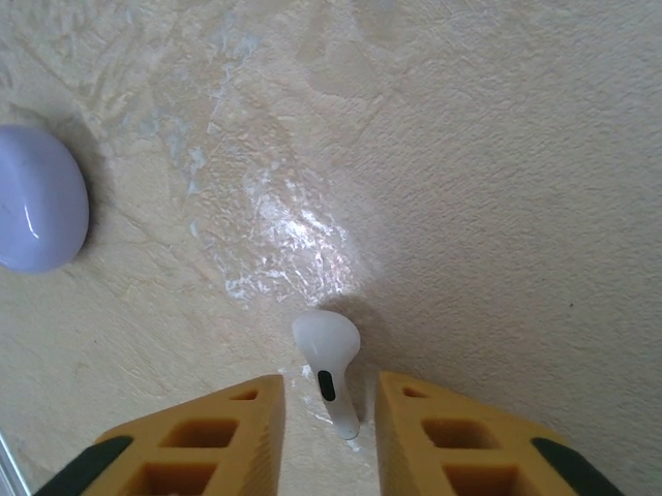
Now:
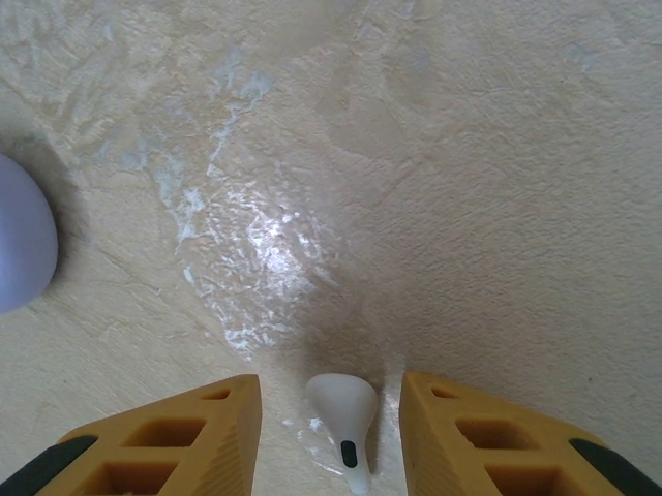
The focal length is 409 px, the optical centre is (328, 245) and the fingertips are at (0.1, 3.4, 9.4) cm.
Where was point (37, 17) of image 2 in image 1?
[76, 12]
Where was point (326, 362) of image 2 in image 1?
[314, 305]
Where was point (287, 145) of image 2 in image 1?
[273, 95]
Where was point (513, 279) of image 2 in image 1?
[485, 204]
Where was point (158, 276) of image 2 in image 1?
[169, 233]
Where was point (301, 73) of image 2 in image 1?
[283, 27]
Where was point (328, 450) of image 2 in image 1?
[319, 397]
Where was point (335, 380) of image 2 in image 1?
[319, 319]
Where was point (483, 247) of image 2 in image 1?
[454, 173]
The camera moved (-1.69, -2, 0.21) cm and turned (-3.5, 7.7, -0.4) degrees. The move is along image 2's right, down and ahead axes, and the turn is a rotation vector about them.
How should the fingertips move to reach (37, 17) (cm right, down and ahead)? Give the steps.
Match in image 1: (76, 12)
Lens distortion: small
Corrected for the turn = (76, 12) rotated by (3.5, -7.7, 0.4) degrees = (-18, -51)
Parallax in y = -51 − 17 = -68 px
Pixels from centre = -51 − 245 = -296 px
Depth = (focal length × move down − pixels from centre × move ahead) ÷ parallax = (409 × (-2) − (-296) × 0.21) ÷ (-68) = (-818 − (-62.16)) ÷ (-68) = -755.84 ÷ (-68) = 11.1 cm
Right of the camera ≈ -8.0 cm
Down from the camera ≈ -6.3 cm
Offset = (right, down, depth) − fingertips = (-8.0, -6.3, 11.1) − (0.1, 3.4, 9.4) = (-8.1, -9.7, 1.7) cm
Between the fingers? no
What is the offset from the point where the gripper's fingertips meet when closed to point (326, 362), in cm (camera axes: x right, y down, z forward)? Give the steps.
Match in image 1: (314, 305)
Lens distortion: small
Corrected for the turn = (314, 305) rotated by (3.5, -7.7, 0.4) degrees = (258, 280)
Parallax in y = 280 − 362 = -82 px
Pixels from centre = 280 − 245 = 35 px
Depth = (focal length × move down − pixels from centre × move ahead) ÷ parallax = (409 × (-2) − 35 × 0.21) ÷ (-82) = (-818 − 7.35) ÷ (-82) = -825.35 ÷ (-82) = 10.1 cm
Right of the camera = (x − centre x) × depth ÷ focal length = (326 − 328) × 10.1 ÷ 409 = 0.0 cm
Down from the camera = (y − centre y) × depth ÷ focal length = (362 − 245) × 10.1 ÷ 409 = 2.9 cm
Offset = (right, down, depth) − fingertips = (0.0, 2.9, 10.1) − (0.1, 3.4, 9.4) = (-0.1, -0.5, 0.7) cm
Between the fingers? maybe
